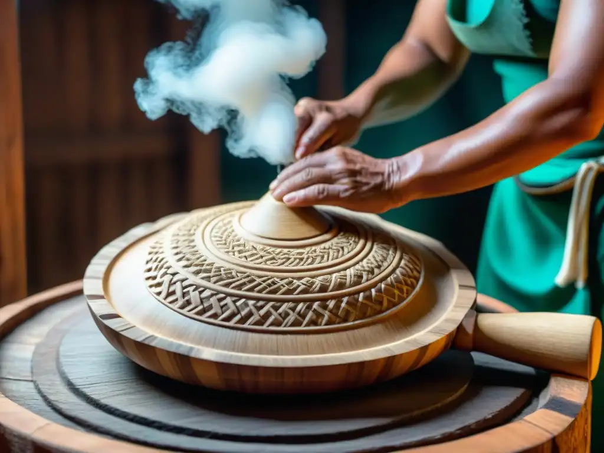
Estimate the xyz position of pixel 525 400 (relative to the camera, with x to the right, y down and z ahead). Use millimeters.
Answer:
(353, 275, 1096)

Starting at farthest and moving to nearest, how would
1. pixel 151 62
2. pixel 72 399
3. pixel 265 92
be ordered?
pixel 151 62 → pixel 265 92 → pixel 72 399

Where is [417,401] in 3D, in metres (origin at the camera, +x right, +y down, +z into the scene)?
(0.18, 0.27, 1.06)

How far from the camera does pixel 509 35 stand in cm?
136

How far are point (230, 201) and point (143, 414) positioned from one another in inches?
75.3

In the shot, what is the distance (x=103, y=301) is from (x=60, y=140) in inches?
61.1

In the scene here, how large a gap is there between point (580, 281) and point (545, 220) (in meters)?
0.15

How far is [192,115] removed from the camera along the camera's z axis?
5.15 ft

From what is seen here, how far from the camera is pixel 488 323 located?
114 cm

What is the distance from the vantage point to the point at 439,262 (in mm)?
1329

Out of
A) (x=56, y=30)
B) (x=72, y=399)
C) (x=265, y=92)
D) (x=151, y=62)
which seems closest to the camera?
(x=72, y=399)

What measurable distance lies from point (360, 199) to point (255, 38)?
413 mm

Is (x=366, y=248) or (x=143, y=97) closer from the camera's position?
(x=366, y=248)

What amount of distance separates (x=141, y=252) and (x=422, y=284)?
20.1 inches

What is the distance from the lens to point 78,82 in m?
2.54

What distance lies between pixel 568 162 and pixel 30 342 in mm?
1087

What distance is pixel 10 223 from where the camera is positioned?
6.40 ft

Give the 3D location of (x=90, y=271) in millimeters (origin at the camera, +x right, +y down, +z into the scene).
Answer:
(-372, 78, 1222)

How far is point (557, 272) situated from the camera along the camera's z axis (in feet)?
4.77

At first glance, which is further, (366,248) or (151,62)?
(151,62)

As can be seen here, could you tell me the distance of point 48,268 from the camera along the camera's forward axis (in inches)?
104

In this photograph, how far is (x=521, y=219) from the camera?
155cm

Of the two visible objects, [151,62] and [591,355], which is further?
[151,62]
